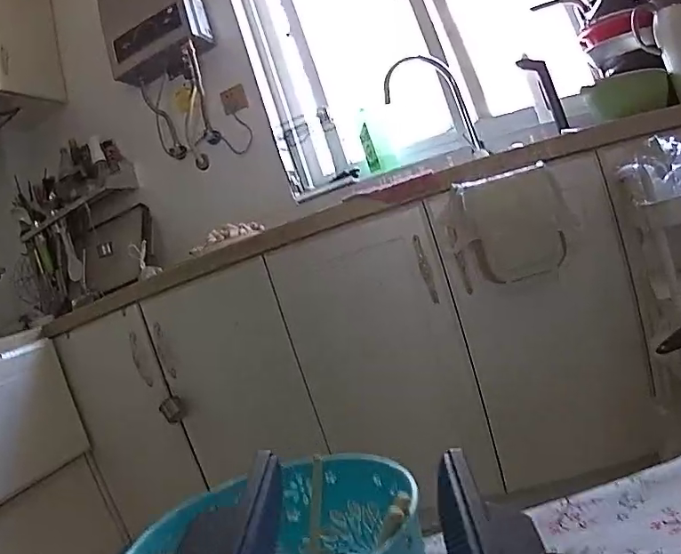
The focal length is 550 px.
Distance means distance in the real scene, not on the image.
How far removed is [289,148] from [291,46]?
376 millimetres

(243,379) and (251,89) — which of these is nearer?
(243,379)

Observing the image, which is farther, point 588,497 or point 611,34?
point 611,34

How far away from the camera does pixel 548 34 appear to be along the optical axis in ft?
5.024

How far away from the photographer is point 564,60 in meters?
1.526

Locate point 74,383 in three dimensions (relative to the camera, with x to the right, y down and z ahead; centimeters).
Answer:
(-74.6, 28.1, 138.0)

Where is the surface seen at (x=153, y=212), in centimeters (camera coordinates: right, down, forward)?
(-65.8, -23.8, 184.8)

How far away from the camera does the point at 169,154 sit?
1809 mm

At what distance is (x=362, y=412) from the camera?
3.834ft

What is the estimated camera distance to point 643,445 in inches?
39.55

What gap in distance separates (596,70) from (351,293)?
0.942 m

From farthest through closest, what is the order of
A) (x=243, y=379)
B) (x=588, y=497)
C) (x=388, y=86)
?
1. (x=388, y=86)
2. (x=243, y=379)
3. (x=588, y=497)

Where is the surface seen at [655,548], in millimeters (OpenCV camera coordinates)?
(214, 179, 292)

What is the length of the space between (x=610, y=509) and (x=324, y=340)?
849mm

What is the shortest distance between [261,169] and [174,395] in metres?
0.798

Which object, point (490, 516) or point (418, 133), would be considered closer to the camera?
point (490, 516)

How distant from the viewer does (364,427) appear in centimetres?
117.1

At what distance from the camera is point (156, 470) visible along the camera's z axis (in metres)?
1.343

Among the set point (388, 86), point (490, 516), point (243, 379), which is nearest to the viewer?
point (490, 516)

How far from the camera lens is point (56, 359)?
54.05 inches

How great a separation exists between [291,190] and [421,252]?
2.448 feet

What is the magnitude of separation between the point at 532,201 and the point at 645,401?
496mm

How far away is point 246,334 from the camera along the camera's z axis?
1222 millimetres
